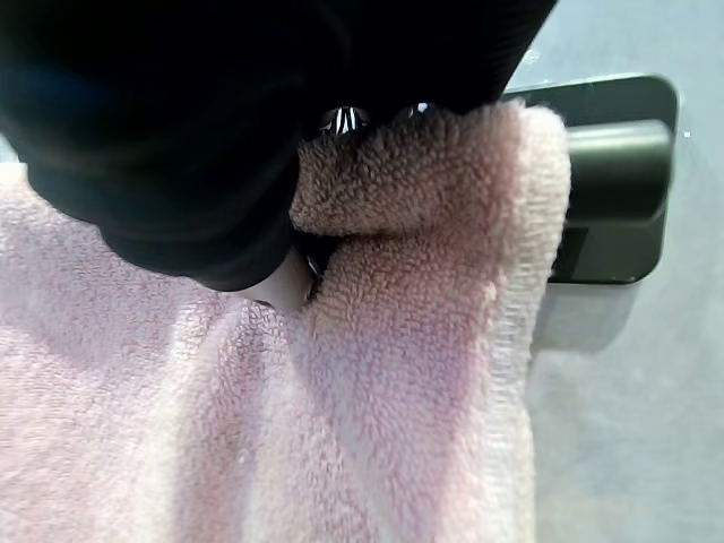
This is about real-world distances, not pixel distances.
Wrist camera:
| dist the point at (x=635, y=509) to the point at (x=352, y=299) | 164 millimetres |
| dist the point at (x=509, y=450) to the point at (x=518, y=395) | 17 millimetres |
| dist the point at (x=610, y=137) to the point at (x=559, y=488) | 150 millimetres |
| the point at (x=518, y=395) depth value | 107 millimetres |
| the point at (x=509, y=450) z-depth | 106 millimetres |
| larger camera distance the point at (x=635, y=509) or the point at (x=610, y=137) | The point at (x=635, y=509) |
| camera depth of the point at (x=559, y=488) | 164 millimetres |
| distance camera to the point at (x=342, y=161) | 96 millimetres |
